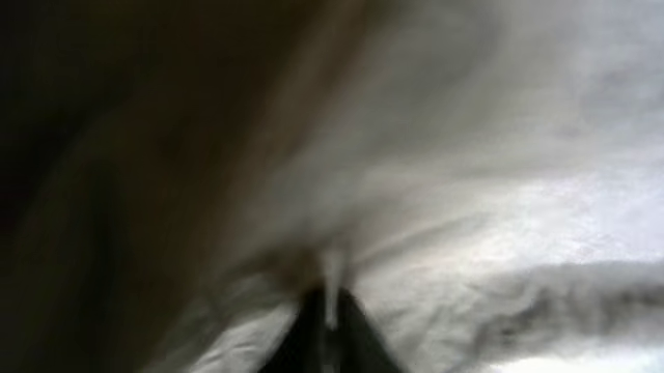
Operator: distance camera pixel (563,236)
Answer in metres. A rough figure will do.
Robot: 0.11 metres
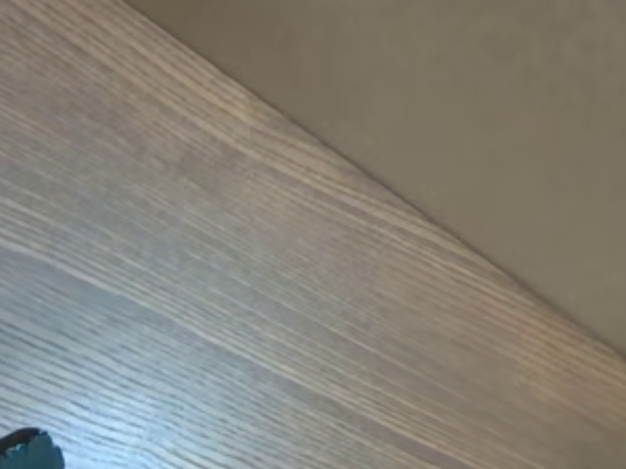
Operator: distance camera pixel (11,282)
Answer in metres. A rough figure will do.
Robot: 0.36 metres
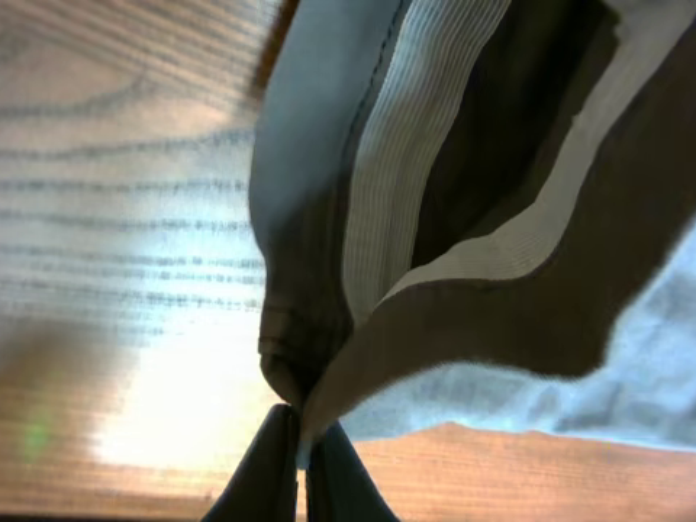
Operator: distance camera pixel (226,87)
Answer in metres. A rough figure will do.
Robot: 0.13 metres
